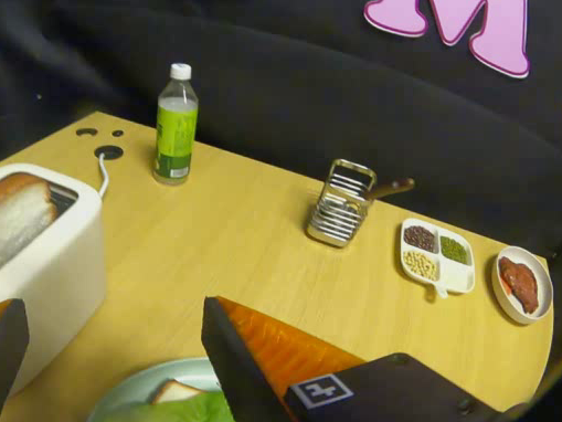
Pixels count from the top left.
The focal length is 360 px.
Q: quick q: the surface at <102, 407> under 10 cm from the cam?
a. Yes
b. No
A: b
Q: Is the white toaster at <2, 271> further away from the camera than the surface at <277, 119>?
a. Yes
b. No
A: b
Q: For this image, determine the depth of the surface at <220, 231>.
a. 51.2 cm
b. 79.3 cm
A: a
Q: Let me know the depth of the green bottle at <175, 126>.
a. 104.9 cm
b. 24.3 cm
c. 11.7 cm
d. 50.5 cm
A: d
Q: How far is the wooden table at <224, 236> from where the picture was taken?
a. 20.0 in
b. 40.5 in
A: a
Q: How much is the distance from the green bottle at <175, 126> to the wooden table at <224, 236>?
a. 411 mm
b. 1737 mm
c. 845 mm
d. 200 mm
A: d
